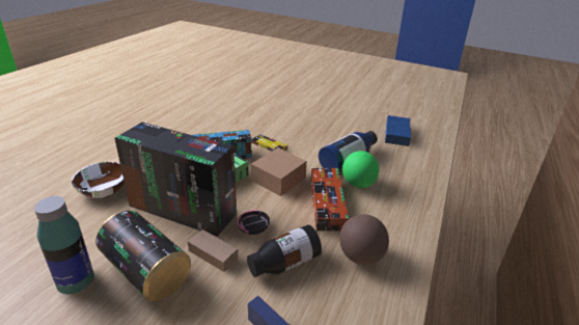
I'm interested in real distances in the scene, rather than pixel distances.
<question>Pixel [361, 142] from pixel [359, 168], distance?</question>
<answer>Approximately 10 cm</answer>
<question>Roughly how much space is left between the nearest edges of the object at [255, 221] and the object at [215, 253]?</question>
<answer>Approximately 4 cm</answer>
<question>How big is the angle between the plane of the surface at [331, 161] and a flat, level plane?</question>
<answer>Approximately 89°</answer>
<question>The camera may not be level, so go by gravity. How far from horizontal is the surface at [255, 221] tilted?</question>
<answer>Approximately 1°</answer>
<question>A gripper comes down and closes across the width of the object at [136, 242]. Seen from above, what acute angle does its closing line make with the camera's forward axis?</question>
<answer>Approximately 42°</answer>
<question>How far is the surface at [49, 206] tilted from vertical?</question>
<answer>Approximately 89°</answer>
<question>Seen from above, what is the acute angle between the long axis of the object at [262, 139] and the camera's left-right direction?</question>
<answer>Approximately 36°</answer>
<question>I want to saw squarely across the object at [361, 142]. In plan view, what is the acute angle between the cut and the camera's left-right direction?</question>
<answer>Approximately 47°</answer>
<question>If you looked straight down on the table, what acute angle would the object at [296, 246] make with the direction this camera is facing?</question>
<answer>Approximately 59°</answer>
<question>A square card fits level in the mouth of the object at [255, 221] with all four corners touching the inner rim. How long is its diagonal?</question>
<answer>Approximately 5 cm</answer>
